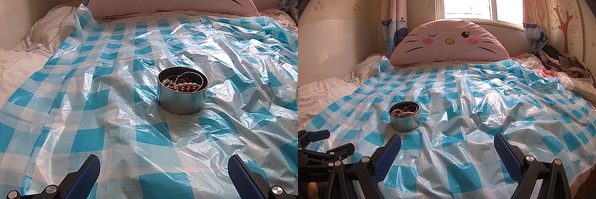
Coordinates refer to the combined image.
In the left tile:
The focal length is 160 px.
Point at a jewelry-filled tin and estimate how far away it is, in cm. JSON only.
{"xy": [181, 98], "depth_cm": 27.1}
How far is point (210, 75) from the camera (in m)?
0.368
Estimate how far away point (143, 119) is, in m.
0.277
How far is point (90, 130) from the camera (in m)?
0.256
